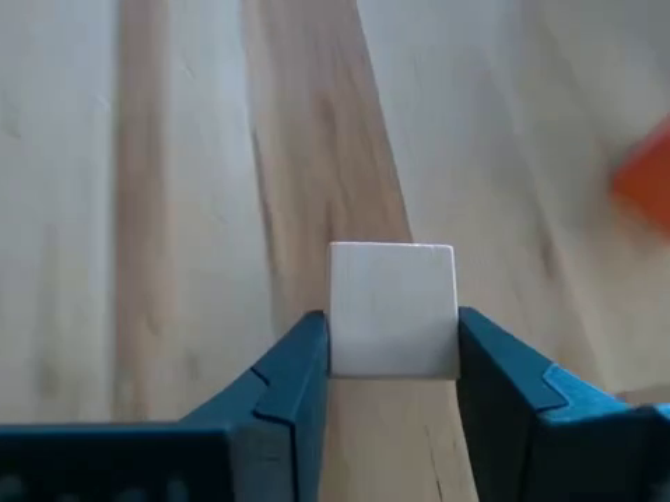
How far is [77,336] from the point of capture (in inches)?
4.77

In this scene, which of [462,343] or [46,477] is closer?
[46,477]

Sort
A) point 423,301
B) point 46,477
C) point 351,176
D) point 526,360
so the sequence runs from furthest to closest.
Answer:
point 351,176, point 423,301, point 526,360, point 46,477

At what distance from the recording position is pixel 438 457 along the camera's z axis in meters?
0.113

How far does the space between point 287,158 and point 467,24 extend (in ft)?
0.291

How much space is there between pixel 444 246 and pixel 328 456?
0.059m

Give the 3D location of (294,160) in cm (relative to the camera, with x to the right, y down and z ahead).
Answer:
(-1.3, -2.9, 14.4)

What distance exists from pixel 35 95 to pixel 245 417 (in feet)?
0.472

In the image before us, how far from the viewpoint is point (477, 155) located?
5.80 inches

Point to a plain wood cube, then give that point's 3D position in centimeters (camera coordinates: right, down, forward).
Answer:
[392, 329], at (1.2, 1.7, 9.7)

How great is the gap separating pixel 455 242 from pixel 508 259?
0.054 feet

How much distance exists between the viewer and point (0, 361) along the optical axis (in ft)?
0.387

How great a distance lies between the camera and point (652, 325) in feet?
0.421

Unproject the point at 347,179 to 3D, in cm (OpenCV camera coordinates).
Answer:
(0.4, -2.2, 14.2)

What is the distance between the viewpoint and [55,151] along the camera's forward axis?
0.142 metres

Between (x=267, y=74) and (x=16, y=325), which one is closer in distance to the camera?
(x=16, y=325)

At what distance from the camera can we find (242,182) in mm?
140

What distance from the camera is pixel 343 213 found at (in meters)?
0.138
